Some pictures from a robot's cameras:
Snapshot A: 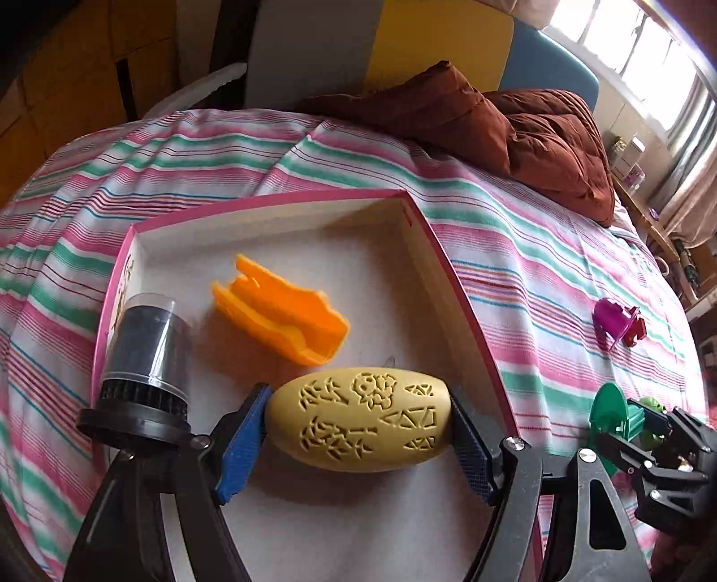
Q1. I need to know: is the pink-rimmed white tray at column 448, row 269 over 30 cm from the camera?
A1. No.

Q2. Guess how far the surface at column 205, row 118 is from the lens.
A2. 26.3 cm.

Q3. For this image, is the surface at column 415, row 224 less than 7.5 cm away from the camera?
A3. No.

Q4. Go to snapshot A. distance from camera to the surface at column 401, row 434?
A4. 9.1 cm.

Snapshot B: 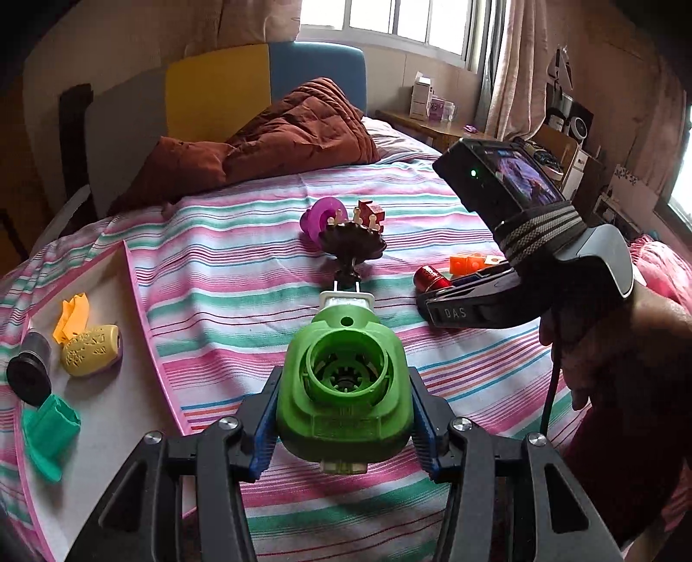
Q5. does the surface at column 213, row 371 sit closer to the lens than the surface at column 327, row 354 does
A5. No.

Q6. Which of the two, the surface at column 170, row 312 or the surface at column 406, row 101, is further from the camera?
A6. The surface at column 406, row 101.

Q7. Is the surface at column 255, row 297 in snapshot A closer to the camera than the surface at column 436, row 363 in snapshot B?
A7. Yes.

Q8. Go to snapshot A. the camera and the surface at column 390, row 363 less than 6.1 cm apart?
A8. No.

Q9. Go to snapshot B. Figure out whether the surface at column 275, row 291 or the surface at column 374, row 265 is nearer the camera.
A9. The surface at column 275, row 291.

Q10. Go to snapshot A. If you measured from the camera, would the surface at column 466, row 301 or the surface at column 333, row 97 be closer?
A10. The surface at column 466, row 301.

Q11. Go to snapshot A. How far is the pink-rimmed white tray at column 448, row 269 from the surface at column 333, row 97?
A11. 28.8 cm.

